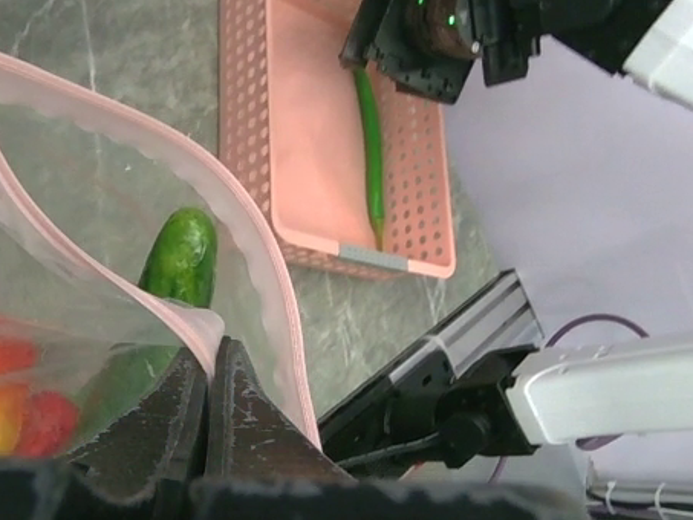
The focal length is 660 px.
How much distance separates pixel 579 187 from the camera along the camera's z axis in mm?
750

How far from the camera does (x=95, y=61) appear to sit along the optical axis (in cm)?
48.6

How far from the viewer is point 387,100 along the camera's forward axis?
2.273 ft

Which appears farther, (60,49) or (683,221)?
(683,221)

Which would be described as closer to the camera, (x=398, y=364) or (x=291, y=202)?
(x=291, y=202)

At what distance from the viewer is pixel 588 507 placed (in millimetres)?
834

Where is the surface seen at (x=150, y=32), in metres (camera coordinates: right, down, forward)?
(-0.162, -0.187, 0.529)

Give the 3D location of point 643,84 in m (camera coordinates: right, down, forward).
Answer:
(0.154, -0.092, 0.375)

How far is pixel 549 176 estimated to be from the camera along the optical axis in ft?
2.499

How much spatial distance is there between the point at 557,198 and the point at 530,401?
0.334m

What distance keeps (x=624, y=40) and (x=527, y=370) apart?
242 millimetres

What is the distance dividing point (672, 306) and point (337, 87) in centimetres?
41.7

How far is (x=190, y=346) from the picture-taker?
0.126 m

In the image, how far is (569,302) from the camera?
81.1cm

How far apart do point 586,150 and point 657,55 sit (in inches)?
14.73

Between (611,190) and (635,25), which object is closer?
(635,25)

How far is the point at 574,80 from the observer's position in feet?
2.319
